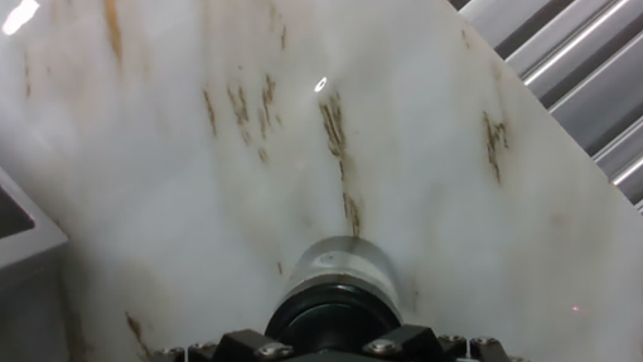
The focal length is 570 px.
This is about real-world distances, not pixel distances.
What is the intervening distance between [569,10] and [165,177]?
265 mm

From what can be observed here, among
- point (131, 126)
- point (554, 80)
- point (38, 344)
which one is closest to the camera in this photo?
point (554, 80)

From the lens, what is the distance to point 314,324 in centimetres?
24.6

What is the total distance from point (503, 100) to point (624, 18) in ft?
0.27

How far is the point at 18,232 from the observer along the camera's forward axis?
1.023ft

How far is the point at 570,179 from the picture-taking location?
342mm

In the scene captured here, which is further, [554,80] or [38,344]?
[38,344]

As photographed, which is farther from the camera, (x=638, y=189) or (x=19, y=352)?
(x=19, y=352)

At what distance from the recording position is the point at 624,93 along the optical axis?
33.5cm

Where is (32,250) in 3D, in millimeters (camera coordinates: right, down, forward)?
(-154, 37, 309)

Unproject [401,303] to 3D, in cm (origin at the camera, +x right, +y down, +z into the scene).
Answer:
(5.1, 7.7, 35.9)

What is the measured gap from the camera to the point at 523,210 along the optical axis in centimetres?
34.5

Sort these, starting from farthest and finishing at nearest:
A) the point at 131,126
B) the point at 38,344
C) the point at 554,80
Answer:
the point at 38,344
the point at 131,126
the point at 554,80

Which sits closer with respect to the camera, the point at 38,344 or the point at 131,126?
the point at 131,126

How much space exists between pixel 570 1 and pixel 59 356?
391 mm

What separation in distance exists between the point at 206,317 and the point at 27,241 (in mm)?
117

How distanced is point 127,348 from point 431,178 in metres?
0.23

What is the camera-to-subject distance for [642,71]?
0.33 meters

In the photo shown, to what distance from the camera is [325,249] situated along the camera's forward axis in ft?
1.12

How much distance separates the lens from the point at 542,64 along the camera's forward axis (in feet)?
1.10

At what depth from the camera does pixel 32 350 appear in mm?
385

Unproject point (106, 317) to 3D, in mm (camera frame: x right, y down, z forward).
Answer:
(-140, 89, 378)

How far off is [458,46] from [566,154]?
0.09 meters
